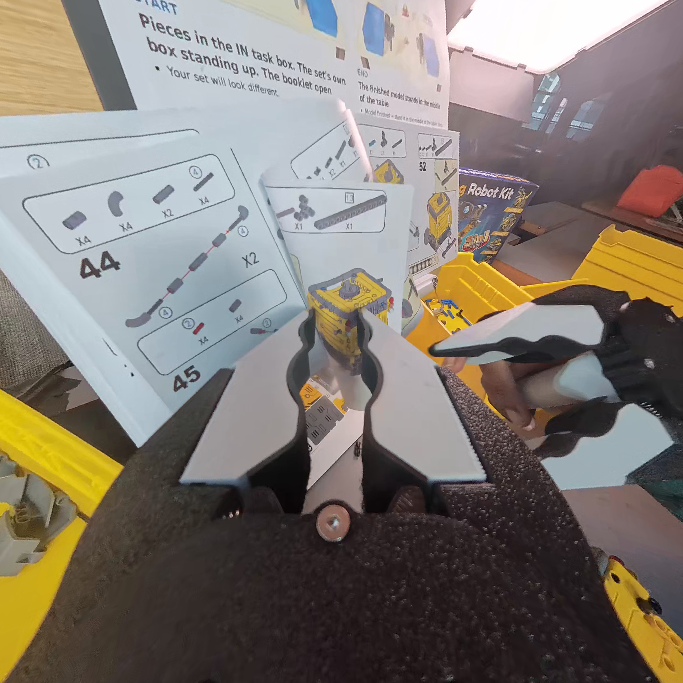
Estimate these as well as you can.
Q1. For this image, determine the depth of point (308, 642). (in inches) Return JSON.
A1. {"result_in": 1.6}

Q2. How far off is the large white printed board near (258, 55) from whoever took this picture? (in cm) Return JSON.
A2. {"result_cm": 14.0}

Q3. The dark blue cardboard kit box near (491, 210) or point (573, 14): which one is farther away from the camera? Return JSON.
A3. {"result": "dark blue cardboard kit box near (491, 210)"}

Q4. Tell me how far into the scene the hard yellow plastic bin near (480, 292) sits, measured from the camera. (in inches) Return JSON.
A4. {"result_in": 20.9}

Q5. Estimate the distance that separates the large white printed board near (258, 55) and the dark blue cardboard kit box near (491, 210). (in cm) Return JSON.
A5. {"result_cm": 52.9}

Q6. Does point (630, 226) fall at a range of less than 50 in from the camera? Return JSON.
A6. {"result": false}

